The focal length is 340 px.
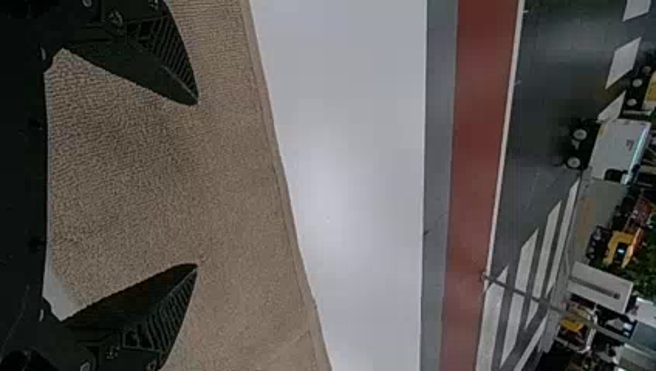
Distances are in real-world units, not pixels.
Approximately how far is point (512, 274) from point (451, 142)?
2.85m

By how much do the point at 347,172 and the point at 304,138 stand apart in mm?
72

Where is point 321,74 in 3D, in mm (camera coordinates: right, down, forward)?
(-6, -97, 296)

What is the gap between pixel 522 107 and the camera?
114.88 inches

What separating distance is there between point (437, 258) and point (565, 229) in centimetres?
467.7

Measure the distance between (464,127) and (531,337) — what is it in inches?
232.12

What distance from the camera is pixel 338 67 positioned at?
307 mm

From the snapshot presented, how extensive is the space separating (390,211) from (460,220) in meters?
2.39

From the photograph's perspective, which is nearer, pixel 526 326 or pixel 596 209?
pixel 526 326

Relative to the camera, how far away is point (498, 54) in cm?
233.8

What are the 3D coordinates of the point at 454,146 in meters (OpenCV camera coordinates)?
(0.832, -0.252, 2.213)

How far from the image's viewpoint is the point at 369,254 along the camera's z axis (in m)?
0.42

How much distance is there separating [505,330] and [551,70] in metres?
3.46

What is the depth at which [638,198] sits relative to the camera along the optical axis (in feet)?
33.94

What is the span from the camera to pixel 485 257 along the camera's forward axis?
127.58 inches

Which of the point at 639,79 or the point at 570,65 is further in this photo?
the point at 639,79

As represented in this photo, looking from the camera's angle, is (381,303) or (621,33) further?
(621,33)

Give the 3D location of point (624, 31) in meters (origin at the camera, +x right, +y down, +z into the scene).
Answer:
(4.492, -2.318, 5.044)

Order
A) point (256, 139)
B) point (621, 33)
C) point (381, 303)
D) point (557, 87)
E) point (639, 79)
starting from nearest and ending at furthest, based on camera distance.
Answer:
point (256, 139)
point (381, 303)
point (557, 87)
point (621, 33)
point (639, 79)

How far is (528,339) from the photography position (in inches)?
237.68

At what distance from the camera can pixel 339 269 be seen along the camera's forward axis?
388 millimetres

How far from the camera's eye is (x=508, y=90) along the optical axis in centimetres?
260.9

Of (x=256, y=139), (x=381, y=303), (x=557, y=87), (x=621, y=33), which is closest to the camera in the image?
(x=256, y=139)
